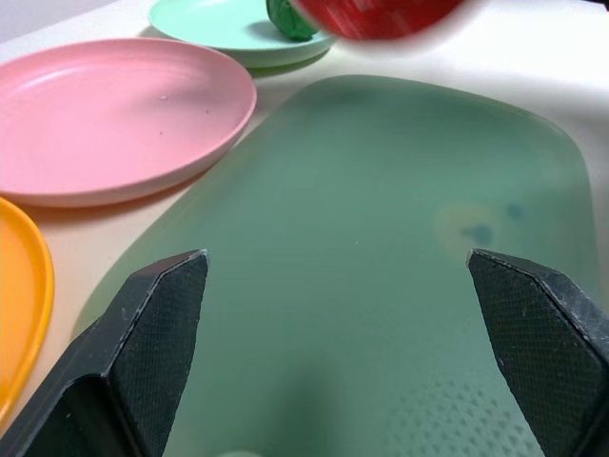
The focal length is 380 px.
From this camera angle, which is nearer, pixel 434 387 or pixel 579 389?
pixel 579 389

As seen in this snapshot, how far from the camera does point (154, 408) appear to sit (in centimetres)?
6.8

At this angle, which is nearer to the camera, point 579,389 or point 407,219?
point 579,389

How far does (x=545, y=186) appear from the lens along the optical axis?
0.23 metres

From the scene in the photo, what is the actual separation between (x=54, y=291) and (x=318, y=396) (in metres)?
0.13

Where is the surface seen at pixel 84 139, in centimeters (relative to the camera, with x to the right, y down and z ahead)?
(-14.5, -6.0, 24.4)

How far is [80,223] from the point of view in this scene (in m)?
0.20

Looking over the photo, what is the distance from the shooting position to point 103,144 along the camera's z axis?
0.24m

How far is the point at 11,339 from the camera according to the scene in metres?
0.14

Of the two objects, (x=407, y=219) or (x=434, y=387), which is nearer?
(x=434, y=387)

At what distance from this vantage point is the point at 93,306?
162 mm

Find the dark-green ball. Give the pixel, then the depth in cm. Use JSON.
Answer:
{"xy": [288, 18], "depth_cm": 34.9}

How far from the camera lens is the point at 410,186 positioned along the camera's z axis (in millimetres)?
225

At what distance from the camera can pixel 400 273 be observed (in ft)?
0.59

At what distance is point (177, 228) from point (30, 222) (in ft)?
0.21

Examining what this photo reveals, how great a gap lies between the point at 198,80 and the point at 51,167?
13.0 centimetres

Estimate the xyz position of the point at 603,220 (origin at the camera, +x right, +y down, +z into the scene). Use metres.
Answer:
(0.172, -0.006, 0.212)

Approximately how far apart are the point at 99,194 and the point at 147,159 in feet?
0.17
